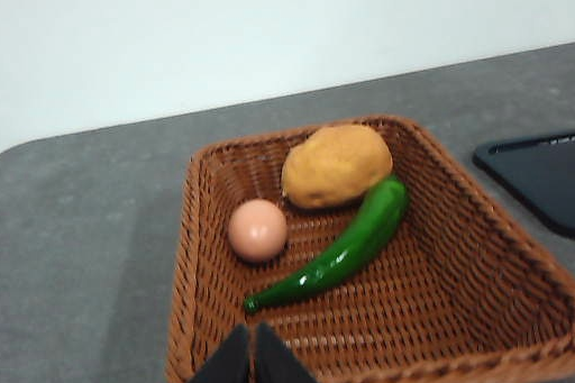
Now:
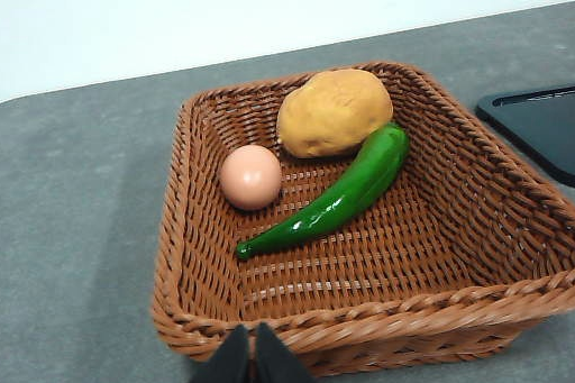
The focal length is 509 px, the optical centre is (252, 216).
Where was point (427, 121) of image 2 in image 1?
[425, 176]
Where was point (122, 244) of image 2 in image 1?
[134, 294]
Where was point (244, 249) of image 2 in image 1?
[251, 303]
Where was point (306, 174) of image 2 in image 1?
[310, 224]
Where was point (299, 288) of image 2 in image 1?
[305, 342]
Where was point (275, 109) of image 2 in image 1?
[280, 161]
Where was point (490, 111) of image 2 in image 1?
[487, 160]
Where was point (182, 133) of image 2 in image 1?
[191, 188]
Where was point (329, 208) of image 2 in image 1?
[333, 263]
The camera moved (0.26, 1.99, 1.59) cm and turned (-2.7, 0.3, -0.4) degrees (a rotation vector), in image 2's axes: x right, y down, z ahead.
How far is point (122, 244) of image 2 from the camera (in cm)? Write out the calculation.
Same point in image 1: (134, 294)
Lens distortion: small
Without the rotation = (134, 294) rotated by (2.7, -0.3, 0.4) degrees = (131, 269)
Parallax in y = 269 - 244 = 25 px
Pixels from centre = 269 - 216 = 53 px
Depth = (focal length * move down - pixels from centre * move ahead) / parallax = (509 * 1.99 - 53 * 1.59) / 25 = (1012.91 - 84.27) / 25 = 928.64 / 25 = 37.1 cm
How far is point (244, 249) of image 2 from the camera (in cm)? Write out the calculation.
Same point in image 1: (251, 303)
Lens distortion: small
Without the rotation = (251, 303) rotated by (2.7, -0.3, 0.4) degrees = (248, 278)
Parallax in y = 278 - 249 = 29 px
Pixels from centre = 278 - 216 = 62 px
Depth = (focal length * move down - pixels from centre * move ahead) / parallax = (509 * 1.99 - 62 * 1.59) / 29 = (1012.91 - 98.58) / 29 = 914.33 / 29 = 31.5 cm
